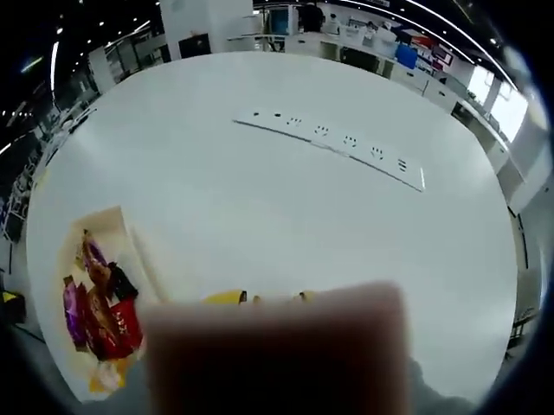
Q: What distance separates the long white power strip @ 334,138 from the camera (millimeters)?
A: 230 millimeters
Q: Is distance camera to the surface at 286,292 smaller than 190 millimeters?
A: yes
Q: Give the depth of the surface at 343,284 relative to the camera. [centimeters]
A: 13.4 centimeters
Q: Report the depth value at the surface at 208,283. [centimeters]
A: 13.6 centimeters
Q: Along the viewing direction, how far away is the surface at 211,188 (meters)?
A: 0.185 meters
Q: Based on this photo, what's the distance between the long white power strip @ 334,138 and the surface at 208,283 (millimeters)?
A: 229 millimeters
